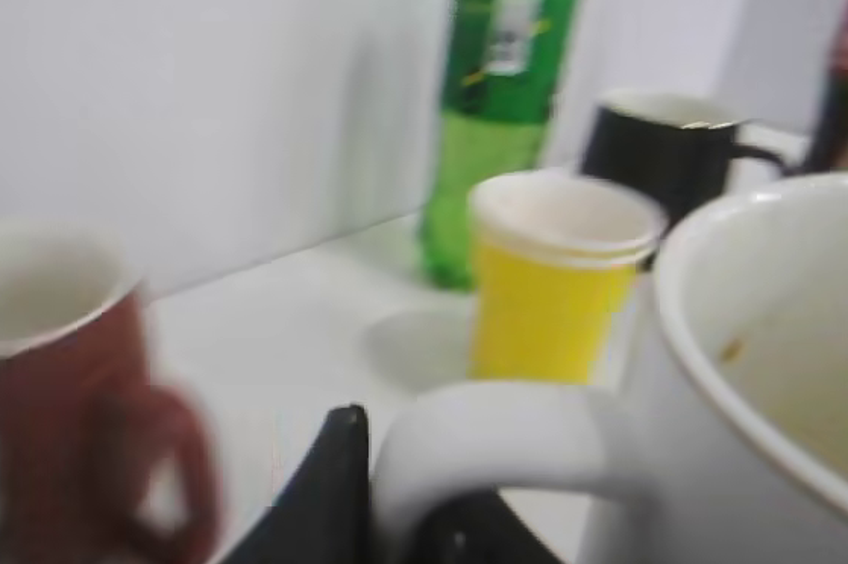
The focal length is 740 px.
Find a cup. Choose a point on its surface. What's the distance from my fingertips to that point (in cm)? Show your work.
Where the fingertips would meet: pixel (386, 481), depth ≈ 12.0 cm
Cup: pixel (562, 241), depth ≈ 25.8 cm
Ahead = object depth − fingertip depth = 25.8 − 12.0 = 13.8 cm
Right of the fingertips ≈ 6.4 cm
Down from the fingertips ≈ -4.2 cm
Total distance = √(ahead² + right² + down²) = √(13.8² + 6.4² + (-4.2)²) = 15.8 cm
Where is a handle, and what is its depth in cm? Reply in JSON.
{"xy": [147, 425], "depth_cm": 19.8}
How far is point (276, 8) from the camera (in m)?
0.355
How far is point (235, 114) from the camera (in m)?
0.361
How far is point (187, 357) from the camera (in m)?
0.325
